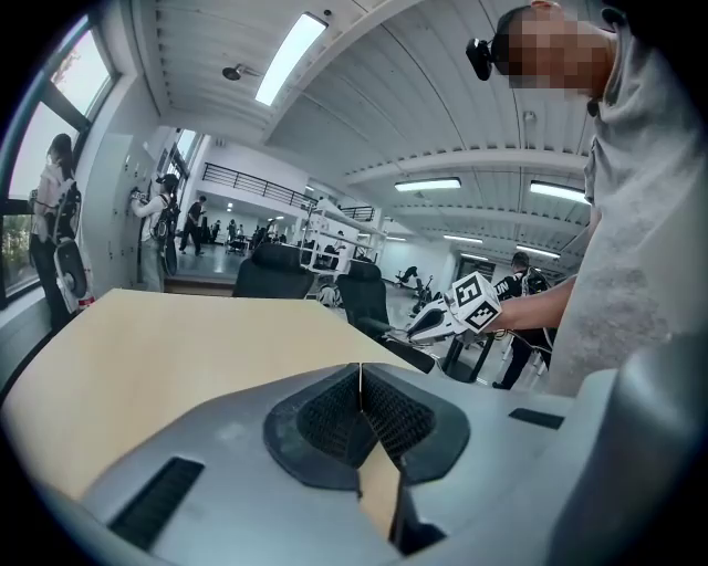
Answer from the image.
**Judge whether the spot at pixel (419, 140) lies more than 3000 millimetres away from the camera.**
no

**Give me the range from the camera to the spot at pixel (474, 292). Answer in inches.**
The depth is 10.5 inches.

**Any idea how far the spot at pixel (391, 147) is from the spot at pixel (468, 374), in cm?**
They're about 347.3 centimetres apart.

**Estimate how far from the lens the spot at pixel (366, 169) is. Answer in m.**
About 2.968 metres.

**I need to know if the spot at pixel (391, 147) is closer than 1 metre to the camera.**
no

